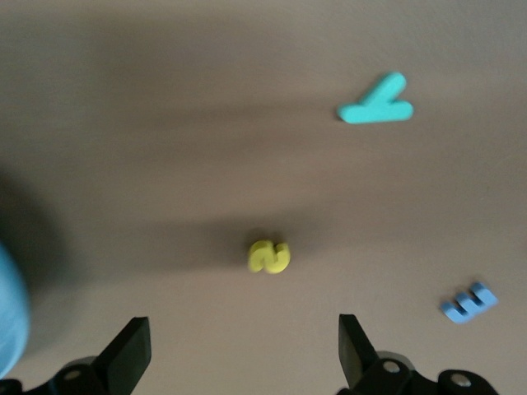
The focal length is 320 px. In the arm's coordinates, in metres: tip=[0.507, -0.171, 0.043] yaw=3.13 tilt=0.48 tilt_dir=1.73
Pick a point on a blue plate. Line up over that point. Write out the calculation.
Blue plate: at (13, 292)
Spot straight below the gripper: (242, 258)
Error right in the image ≈ -0.123 m
Error up in the image ≈ 0.010 m (measured parallel to the ground, though from here the point appears below the landing spot)
Image right, in the arm's axes = (cos(yaw), sin(yaw)) = (cos(3.13), sin(3.13)) = (-1.000, 0.012)
Image up, in the arm's axes = (-sin(yaw), cos(yaw)) = (-0.012, -1.000)
Move = error right × image right + error up × image up = -0.123 × (-1.000, 0.012) + 0.010 × (-0.012, -1.000) = (0.123, -0.011) m
Goal = tip + move = (0.507, -0.171) + (0.123, -0.011) = (0.630, -0.182) m
Length of the move = √(0.123² + (-0.011)²) = 0.123 m
Lined up already (within 0.02 m)? 0.123 ≥ 0.02, so no
